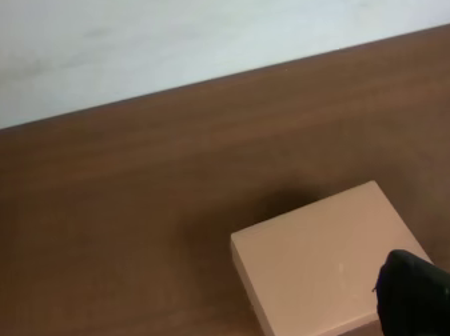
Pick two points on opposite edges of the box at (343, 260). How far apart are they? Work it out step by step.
Physical size: about 20.1 cm
Endpoints: (250, 298), (411, 234)
Size in pixels = sqrt((411 - 250)^2 + (298 - 234)^2) = 173 px
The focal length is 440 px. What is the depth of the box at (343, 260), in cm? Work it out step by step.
Depth = focal length * physical size / size in pixels = 440 * 20.1 / 173 = 51.1 cm
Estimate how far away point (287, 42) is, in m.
0.779
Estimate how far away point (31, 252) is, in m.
0.667
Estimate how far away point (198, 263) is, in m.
0.622
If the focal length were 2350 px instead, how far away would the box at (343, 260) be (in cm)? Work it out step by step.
Depth = focal length * physical size / size in pixels = 2350 * 20.1 / 173 = 273.0 cm
